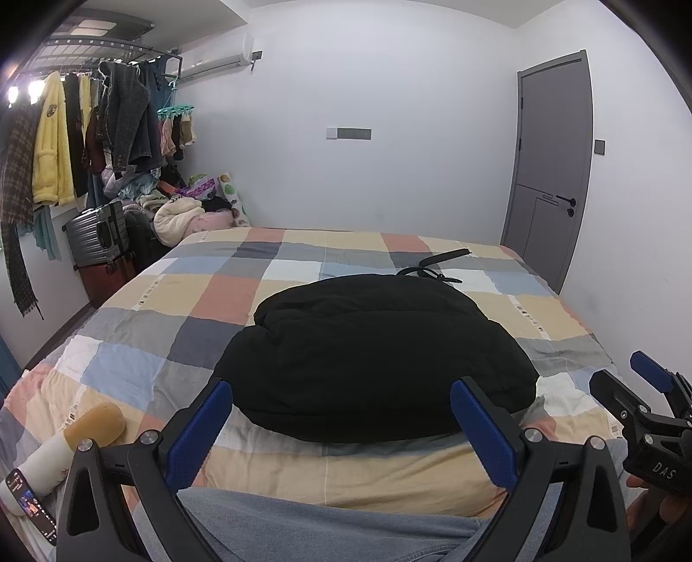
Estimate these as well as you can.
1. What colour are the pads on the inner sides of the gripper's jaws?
The pads are blue.
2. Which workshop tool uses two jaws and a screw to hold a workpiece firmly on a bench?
A vice
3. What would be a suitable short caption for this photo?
Gripper facing a black bundle on a bed
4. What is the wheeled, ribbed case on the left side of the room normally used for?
Carrying belongings when travelling
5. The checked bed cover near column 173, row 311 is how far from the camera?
59.9 centimetres
